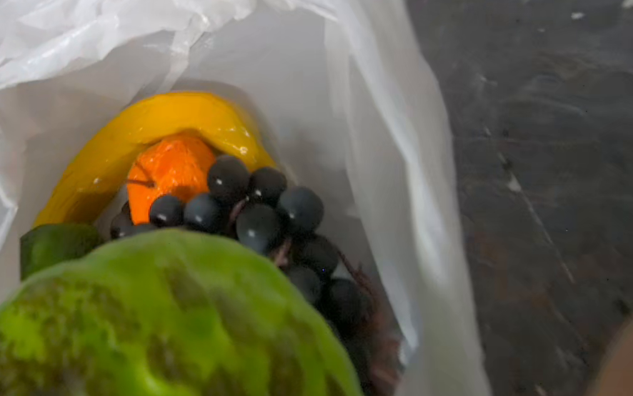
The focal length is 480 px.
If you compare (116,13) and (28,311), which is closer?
(28,311)

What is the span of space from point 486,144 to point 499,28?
0.049 meters

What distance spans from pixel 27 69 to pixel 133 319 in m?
0.152

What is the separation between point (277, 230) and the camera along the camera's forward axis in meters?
0.195

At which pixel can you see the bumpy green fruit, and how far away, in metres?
[155,374], 0.060 metres

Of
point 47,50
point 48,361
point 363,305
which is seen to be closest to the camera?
point 48,361

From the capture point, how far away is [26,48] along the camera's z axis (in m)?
0.174

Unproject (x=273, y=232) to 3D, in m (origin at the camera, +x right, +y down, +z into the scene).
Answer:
(-0.018, 0.012, 0.194)

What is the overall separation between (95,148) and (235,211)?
0.113 meters

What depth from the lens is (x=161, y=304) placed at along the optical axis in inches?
2.57

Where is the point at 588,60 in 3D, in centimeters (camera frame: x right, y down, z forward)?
(9.9, -5.2, 22.3)

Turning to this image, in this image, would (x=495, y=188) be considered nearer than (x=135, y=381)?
No

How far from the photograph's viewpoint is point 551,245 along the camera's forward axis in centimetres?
21.4

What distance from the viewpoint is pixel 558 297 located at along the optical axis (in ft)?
0.691

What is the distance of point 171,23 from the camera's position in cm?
18.1

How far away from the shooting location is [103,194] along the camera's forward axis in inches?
10.55

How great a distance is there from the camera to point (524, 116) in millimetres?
226

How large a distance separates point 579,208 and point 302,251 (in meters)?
0.099
